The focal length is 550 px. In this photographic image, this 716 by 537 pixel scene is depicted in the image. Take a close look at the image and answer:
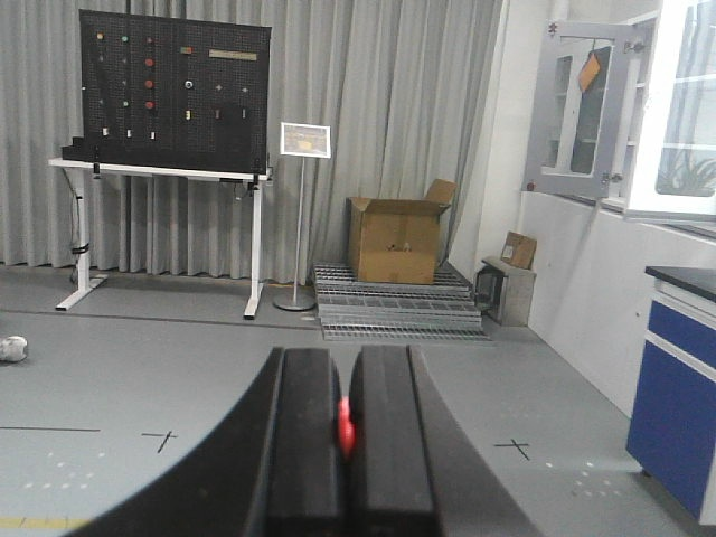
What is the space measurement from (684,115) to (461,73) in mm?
2037

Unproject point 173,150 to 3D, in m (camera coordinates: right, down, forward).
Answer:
(-0.936, -0.505, 2.995)

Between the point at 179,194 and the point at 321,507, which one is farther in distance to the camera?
the point at 179,194

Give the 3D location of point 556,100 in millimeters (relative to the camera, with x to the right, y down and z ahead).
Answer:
(1006, -689, 2666)

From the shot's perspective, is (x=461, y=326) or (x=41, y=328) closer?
(x=41, y=328)

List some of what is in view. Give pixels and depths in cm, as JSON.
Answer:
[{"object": "red spoon", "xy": [346, 429], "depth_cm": 9.7}]

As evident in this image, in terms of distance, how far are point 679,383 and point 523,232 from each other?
2015mm

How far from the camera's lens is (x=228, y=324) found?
3041mm

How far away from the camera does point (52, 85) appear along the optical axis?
11.461 ft

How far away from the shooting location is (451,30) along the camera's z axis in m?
3.630

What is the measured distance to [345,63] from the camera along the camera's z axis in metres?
3.647

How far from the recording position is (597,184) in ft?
8.945

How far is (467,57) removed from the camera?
367.6 cm

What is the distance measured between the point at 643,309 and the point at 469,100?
191.5cm

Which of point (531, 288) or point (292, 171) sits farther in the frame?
point (292, 171)

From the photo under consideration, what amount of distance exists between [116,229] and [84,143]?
881 mm

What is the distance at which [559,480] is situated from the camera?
189.9 cm

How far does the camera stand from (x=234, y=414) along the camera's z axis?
0.304 ft
